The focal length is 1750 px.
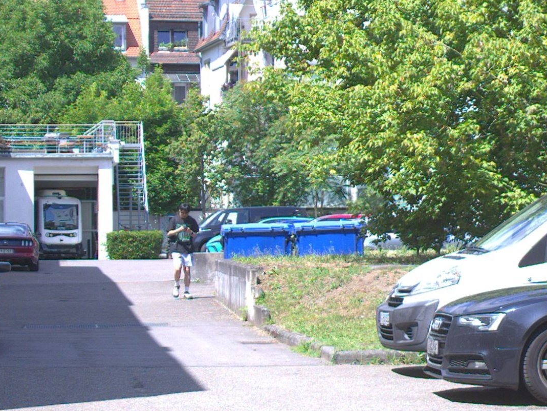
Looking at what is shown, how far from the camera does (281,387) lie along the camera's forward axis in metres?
15.8

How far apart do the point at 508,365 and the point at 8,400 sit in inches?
163

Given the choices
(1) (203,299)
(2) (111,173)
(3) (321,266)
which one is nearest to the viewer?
(3) (321,266)

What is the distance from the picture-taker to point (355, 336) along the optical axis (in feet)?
68.5

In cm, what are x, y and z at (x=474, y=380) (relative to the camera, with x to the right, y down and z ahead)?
(153, 133, 1338)

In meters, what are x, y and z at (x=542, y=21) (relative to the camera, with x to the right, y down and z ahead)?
(3.56, -2.41, 23.05)

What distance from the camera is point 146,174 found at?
74.0m

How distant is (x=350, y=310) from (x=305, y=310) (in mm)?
795

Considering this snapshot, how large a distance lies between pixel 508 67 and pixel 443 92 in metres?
1.07

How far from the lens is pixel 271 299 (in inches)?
995

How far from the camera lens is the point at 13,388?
15526 millimetres

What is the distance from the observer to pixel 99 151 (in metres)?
77.5

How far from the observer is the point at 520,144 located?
1020 inches

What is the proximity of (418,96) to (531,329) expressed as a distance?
36.1 feet

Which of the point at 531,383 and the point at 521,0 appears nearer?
the point at 531,383

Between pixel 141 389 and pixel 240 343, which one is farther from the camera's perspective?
pixel 240 343

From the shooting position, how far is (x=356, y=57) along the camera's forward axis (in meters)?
27.5

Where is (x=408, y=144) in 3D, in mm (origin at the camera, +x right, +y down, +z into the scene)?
(1895, -855, 24570)

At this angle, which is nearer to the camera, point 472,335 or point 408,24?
point 472,335

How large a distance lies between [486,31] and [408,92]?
2525 millimetres

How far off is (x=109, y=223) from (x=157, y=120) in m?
7.84

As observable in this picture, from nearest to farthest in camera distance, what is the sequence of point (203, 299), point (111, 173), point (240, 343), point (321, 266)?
point (240, 343) < point (321, 266) < point (203, 299) < point (111, 173)

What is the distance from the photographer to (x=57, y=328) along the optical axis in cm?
2577
